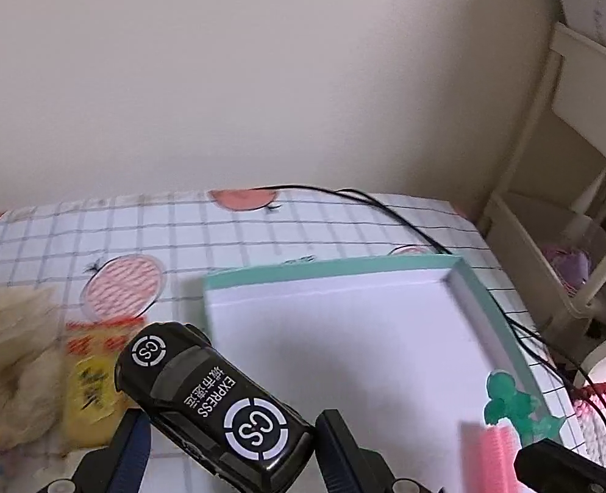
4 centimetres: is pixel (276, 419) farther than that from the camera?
yep
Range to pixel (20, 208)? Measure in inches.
12.1
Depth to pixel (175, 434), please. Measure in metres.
0.097
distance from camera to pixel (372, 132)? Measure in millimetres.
401
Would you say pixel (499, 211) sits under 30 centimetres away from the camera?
nope
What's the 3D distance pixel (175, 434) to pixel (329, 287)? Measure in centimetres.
20.0
